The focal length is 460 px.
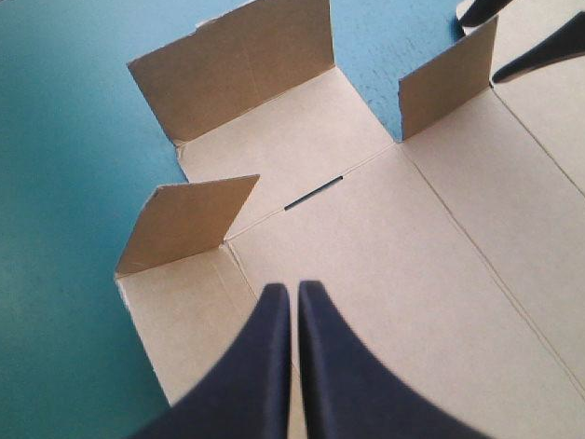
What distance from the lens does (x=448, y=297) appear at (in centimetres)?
37.0

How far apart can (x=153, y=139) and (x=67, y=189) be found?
0.085m

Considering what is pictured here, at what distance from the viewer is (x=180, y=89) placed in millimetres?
362

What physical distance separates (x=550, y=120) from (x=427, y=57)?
123 millimetres

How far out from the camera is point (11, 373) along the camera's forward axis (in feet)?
1.178

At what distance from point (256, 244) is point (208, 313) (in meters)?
0.071

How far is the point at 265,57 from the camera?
381 mm

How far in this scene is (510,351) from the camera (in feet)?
1.172

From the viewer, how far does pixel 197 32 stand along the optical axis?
1.074 ft

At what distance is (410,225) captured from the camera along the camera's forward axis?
38.7cm

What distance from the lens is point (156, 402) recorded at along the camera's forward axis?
352mm

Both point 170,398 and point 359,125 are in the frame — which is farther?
point 359,125

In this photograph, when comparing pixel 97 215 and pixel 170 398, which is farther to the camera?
pixel 97 215

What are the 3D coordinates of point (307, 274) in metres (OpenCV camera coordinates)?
(0.012, 0.045, 0.377)

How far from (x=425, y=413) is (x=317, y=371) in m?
0.020

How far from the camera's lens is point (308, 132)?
16.32 inches

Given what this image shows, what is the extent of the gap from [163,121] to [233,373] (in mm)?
336

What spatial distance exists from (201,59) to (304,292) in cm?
28.5

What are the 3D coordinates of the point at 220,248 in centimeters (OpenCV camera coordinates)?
(-5.9, 2.4, 38.0)

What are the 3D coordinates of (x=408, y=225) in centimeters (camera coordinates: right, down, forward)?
(9.7, 0.5, 38.7)
